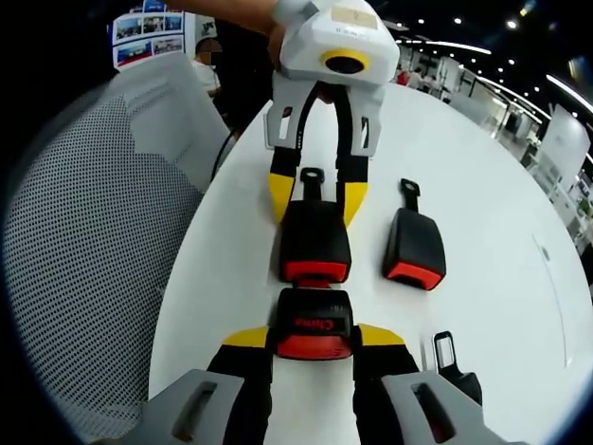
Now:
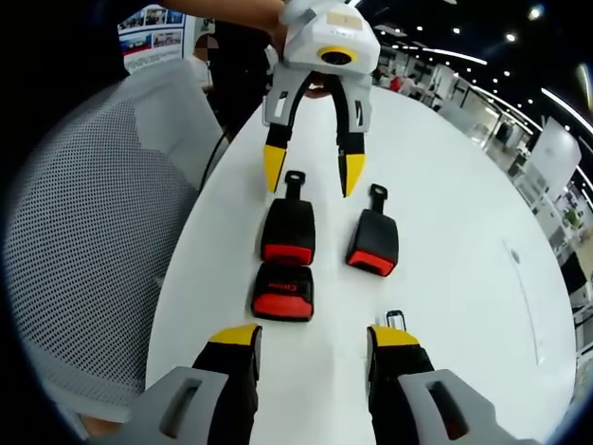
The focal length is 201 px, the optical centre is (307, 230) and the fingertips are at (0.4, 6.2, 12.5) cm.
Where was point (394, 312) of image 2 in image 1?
[442, 334]
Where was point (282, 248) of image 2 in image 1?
[308, 264]
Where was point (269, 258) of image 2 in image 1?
[291, 278]
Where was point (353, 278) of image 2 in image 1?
[393, 294]
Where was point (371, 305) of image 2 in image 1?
[416, 326]
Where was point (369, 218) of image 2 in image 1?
[408, 220]
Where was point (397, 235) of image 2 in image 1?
[440, 239]
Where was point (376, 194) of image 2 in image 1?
[407, 191]
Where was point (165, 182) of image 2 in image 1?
[164, 187]
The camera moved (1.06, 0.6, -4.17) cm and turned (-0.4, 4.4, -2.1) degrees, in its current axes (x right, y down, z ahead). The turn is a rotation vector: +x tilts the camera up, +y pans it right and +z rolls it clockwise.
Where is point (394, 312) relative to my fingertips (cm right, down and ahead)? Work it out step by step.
In image 1: (442, 334)
Lens distortion: too large to triangulate
Depth: about 17.1 cm
Right of the camera: about 8.4 cm
Down from the camera: about 8.0 cm
From the fingertips = (right, down, depth) - fingertips = (8.4, 8.0, 17.1) - (0.4, 6.2, 12.5) = (8.0, 1.8, 4.6) cm
Between the fingers? no
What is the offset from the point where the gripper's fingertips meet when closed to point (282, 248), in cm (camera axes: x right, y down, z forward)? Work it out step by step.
In image 1: (308, 264)
Lens distortion: small
Without the rotation = (308, 264) rotated by (0.4, -4.4, 2.1) degrees = (291, 262)
Shift in y = 262 - 248 = 14 px
Pixels from centre = 262 - 230 = 32 px
Depth = (focal length * move down - pixels from centre * move ahead) / shift = (201 * 0.6 - 32 * (-4.17)) / 14 = (120.6 - (-133.44)) / 14 = 254.04 / 14 = 18.1 cm
Right of the camera = (x - centre x) * depth / focal length = (282 - 307) * 18.1 / 201 = -2.3 cm
Down from the camera = (y - centre y) * depth / focal length = (248 - 230) * 18.1 / 201 = 1.6 cm
From the fingertips = (right, down, depth) - fingertips = (-2.3, 1.6, 18.1) - (0.4, 6.2, 12.5) = (-2.7, -4.6, 5.6) cm
Between the fingers? no
